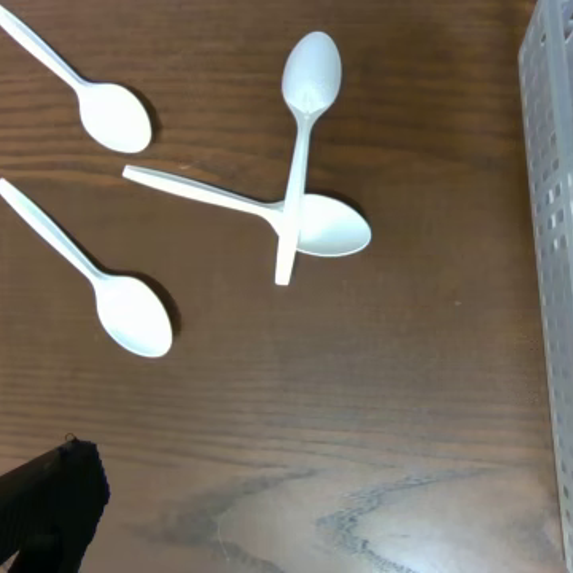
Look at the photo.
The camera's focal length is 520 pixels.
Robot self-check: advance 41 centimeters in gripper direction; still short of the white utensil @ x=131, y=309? no
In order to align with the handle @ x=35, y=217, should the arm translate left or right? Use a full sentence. The side of the gripper that the handle @ x=35, y=217 is on is the left.
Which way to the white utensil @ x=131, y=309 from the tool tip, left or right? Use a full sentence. To reach the white utensil @ x=131, y=309, the hand has to go left.
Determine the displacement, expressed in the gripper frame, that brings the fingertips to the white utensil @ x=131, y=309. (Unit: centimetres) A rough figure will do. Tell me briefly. It's 13 centimeters left, 8 centimeters down and 21 centimeters forward.
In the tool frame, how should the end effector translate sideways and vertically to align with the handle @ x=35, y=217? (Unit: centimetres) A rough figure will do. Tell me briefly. The gripper should go 20 centimeters left and 4 centimeters down.
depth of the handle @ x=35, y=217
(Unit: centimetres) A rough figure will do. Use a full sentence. From the look of it, the handle @ x=35, y=217 is 34 centimeters from the camera.
